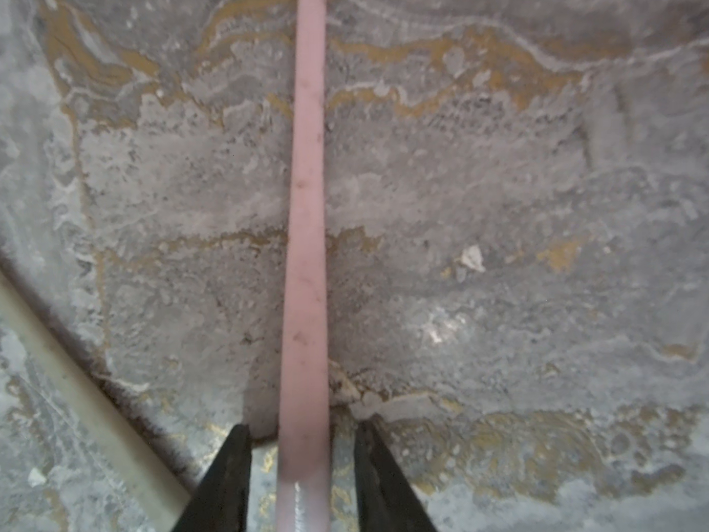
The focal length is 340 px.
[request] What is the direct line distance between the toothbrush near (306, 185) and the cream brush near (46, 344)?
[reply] About 84 millimetres.
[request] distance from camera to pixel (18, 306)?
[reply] About 84 millimetres.
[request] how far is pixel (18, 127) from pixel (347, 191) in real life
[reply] About 88 millimetres.
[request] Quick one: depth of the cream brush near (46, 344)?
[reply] About 85 millimetres.
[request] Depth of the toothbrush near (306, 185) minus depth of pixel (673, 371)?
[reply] About -24 millimetres.
